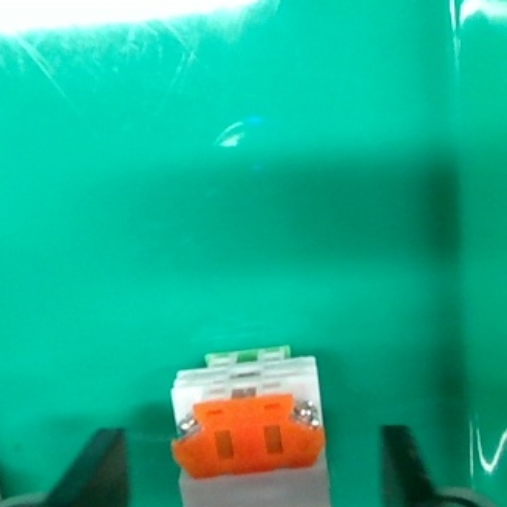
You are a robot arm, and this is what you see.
What's the offset between my fingertips and the green tray near <124, 129>, per axis of my own frame?
left by 32 mm; up by 94 mm; back by 4 mm
